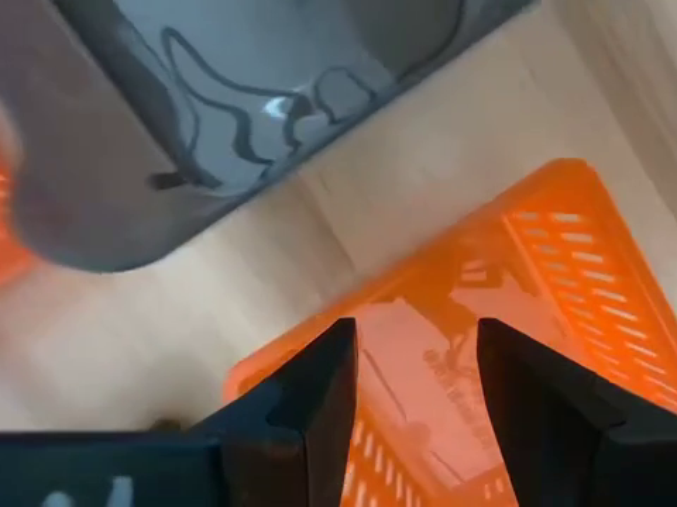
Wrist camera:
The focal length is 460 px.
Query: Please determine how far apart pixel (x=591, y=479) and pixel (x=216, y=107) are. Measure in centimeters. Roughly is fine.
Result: 16 centimeters
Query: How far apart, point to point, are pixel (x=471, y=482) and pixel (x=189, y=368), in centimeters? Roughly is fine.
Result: 13 centimeters
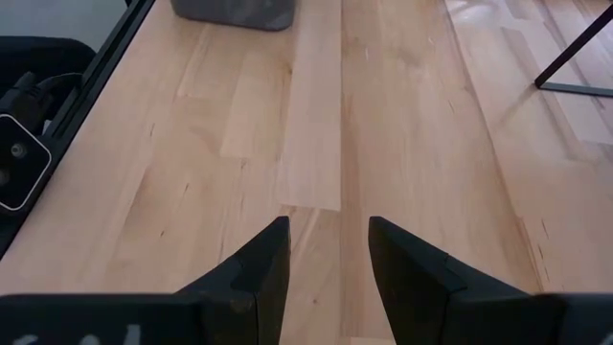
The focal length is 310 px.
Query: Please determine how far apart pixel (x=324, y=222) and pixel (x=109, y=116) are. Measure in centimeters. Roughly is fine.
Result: 18 centimeters
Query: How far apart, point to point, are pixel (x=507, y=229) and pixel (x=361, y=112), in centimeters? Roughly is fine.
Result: 15 centimeters
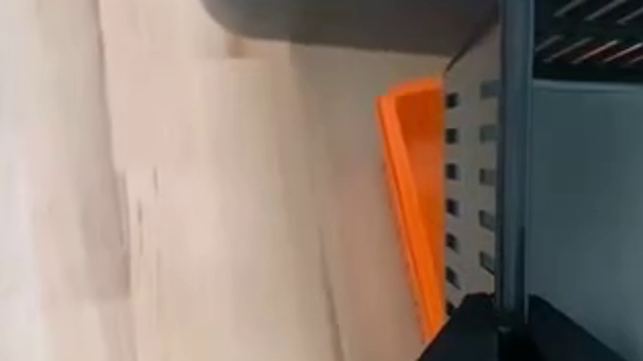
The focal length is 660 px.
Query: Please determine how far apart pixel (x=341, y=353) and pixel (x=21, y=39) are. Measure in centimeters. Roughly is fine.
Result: 26 centimeters
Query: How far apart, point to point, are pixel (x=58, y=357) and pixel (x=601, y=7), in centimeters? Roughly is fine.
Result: 36 centimeters
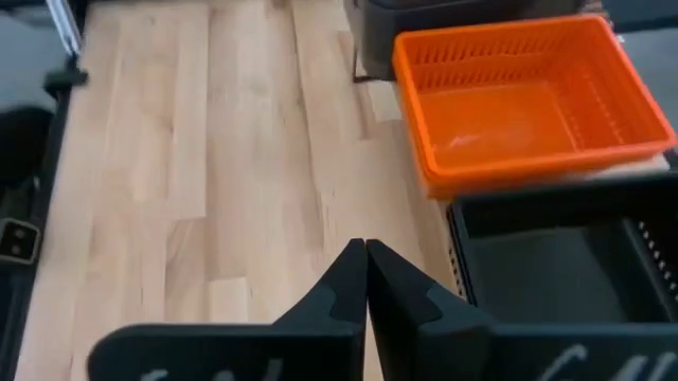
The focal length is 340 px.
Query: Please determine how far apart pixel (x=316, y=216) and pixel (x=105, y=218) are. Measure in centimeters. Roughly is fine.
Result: 26 centimeters
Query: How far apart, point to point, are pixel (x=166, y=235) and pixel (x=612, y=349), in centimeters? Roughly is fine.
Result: 44 centimeters
